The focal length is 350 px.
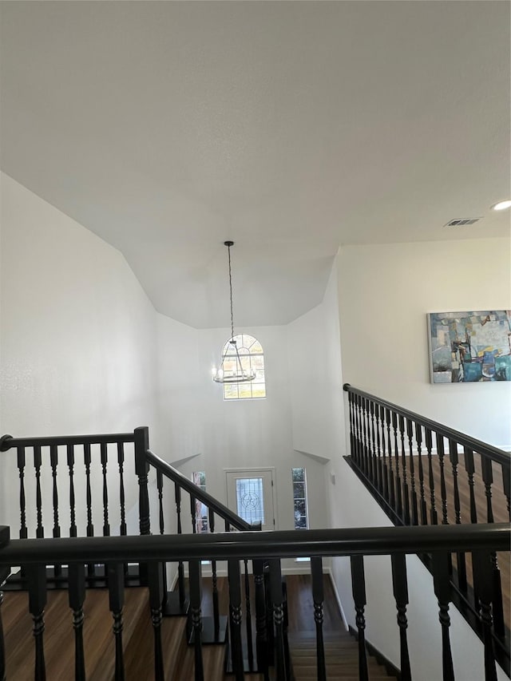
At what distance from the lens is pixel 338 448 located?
502cm

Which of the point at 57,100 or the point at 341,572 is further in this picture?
the point at 341,572

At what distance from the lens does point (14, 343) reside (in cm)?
241

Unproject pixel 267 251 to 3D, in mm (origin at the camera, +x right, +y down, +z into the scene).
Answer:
(149, -1154, 4453)

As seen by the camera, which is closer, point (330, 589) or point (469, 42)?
point (469, 42)

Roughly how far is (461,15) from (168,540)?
2447mm

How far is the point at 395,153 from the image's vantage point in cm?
252

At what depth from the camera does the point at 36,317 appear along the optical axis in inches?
105

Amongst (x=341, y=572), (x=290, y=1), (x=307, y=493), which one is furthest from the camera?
(x=307, y=493)

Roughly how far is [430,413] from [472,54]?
3.65m

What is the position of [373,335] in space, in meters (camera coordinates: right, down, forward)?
(1.50, -0.06, 4.40)

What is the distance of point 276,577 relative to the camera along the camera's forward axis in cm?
107

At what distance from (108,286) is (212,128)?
2447 mm

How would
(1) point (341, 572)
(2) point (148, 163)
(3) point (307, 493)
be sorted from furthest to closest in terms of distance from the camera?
(3) point (307, 493)
(1) point (341, 572)
(2) point (148, 163)

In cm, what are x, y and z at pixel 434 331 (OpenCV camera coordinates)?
(224, -11, 430)

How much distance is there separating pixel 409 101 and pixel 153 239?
9.43ft

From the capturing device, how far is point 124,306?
180 inches

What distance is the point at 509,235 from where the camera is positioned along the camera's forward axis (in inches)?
165

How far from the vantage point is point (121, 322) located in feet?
14.6

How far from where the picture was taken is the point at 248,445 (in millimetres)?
6594

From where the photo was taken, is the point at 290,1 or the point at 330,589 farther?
the point at 330,589

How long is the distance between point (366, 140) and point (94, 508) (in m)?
4.06

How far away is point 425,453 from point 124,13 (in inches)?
184
